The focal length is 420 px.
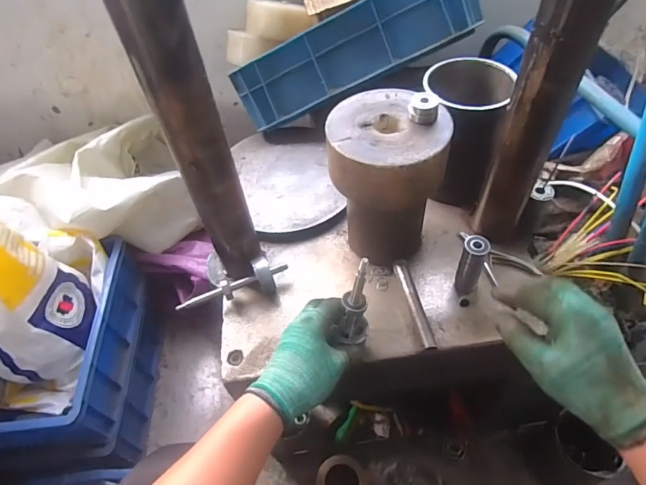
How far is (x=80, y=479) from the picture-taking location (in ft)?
2.656

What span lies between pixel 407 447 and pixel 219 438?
591 mm

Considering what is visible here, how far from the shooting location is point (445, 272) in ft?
2.031

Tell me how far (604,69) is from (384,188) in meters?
0.836

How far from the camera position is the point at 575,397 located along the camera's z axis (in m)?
0.352

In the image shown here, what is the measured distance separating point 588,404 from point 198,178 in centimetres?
43.7

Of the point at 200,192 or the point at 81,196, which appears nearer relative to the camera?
the point at 200,192

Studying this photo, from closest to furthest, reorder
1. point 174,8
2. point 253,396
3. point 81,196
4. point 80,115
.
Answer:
point 174,8
point 253,396
point 81,196
point 80,115

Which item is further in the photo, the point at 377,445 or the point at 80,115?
the point at 80,115

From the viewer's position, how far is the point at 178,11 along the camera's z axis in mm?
365

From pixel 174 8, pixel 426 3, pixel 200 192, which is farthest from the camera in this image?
pixel 426 3

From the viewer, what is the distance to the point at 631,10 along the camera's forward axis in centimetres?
102.9

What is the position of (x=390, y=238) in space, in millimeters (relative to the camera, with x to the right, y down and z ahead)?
(95, -6, 595)

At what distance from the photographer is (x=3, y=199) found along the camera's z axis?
85.5 cm

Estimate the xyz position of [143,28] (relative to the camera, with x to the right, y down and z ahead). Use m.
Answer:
(-0.152, -0.181, 0.358)

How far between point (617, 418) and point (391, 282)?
318 mm

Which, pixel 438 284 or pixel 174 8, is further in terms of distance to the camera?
pixel 438 284

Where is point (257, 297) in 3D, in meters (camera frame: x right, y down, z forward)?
(-0.097, 0.081, 0.621)

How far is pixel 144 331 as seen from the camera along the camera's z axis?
104.4 cm

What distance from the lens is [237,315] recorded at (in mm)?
606

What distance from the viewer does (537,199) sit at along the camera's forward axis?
60.3 cm

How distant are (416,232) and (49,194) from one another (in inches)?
28.52

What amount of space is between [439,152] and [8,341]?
0.781 metres
